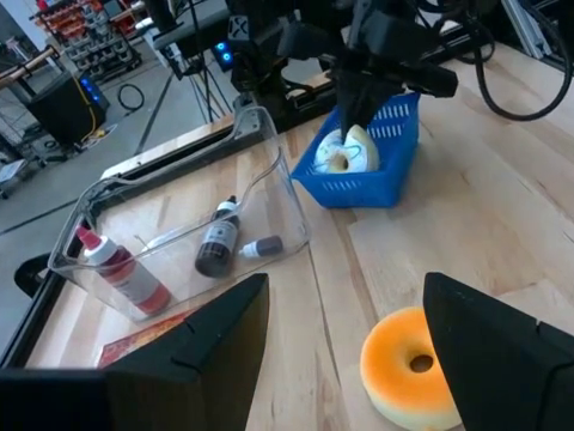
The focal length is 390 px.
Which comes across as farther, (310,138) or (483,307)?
(310,138)

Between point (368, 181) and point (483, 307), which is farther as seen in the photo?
point (368, 181)

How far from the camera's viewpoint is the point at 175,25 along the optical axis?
94.6 centimetres

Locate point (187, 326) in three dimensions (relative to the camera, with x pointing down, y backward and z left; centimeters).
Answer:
(2.1, -7.3, 1.8)

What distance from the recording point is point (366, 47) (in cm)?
36.9

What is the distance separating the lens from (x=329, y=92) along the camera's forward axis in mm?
626

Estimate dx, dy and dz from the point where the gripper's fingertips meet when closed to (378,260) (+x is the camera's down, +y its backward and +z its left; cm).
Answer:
(2.2, -25.2, -6.9)

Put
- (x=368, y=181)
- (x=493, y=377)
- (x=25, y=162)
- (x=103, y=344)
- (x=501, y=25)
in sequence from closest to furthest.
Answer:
1. (x=493, y=377)
2. (x=368, y=181)
3. (x=103, y=344)
4. (x=501, y=25)
5. (x=25, y=162)

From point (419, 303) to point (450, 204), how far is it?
4.66 inches

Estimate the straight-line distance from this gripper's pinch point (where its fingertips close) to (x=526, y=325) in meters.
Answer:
0.047

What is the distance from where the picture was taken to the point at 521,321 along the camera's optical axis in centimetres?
7.2

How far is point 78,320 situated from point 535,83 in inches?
24.96

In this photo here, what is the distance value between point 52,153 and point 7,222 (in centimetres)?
92.8

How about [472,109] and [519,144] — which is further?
[472,109]

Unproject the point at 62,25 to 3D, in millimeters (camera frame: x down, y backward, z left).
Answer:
(-2372, -5022, 2793)

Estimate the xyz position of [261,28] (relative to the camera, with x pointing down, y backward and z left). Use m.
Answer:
(-0.262, -0.547, 0.035)

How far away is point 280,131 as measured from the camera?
0.639 m

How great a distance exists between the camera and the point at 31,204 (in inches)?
139.04

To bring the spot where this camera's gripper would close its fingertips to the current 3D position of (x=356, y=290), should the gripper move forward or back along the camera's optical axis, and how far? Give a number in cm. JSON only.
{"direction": "forward", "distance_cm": 23.6}

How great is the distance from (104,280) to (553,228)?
41.2 centimetres

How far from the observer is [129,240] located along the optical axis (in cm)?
57.8

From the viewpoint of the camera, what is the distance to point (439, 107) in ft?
1.665

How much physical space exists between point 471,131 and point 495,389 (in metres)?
0.435

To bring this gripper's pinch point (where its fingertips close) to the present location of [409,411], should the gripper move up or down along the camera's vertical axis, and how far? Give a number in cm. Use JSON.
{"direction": "down", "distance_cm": 9.9}

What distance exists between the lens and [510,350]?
6.5cm

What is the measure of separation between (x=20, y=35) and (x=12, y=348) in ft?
18.240

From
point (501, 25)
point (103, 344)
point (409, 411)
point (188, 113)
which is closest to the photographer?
point (409, 411)
